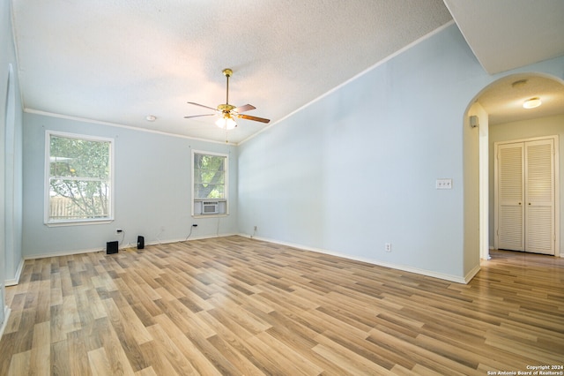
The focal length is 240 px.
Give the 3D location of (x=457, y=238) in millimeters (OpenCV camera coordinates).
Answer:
(2228, 642, 3045)

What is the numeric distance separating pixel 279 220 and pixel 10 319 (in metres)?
4.34

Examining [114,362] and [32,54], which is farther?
[32,54]

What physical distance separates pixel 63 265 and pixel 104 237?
1.14m

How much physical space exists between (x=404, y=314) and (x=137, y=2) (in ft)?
12.9

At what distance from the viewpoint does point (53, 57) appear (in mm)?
3062

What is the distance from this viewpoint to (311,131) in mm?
5000

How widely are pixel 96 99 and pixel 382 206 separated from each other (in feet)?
17.1

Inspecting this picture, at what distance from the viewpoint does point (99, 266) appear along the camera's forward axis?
3.93 meters

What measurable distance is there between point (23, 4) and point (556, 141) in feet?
26.3

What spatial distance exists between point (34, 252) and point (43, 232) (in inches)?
14.7

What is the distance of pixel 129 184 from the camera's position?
17.8 ft

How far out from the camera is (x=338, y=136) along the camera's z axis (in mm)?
4465

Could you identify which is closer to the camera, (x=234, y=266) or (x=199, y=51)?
(x=199, y=51)

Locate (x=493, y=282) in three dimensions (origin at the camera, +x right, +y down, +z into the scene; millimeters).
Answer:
(2686, 1201, 3045)

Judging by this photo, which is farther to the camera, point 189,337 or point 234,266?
point 234,266

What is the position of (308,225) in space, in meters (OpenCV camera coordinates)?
(0.56, 0.78, 5.02)

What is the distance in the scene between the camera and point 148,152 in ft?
18.7

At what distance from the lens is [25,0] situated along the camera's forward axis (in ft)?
7.41

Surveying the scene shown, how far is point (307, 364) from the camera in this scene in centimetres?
158

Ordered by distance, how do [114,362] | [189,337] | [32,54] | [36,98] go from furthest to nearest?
1. [36,98]
2. [32,54]
3. [189,337]
4. [114,362]

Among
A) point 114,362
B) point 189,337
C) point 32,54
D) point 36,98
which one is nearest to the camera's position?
point 114,362

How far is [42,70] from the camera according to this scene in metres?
3.32
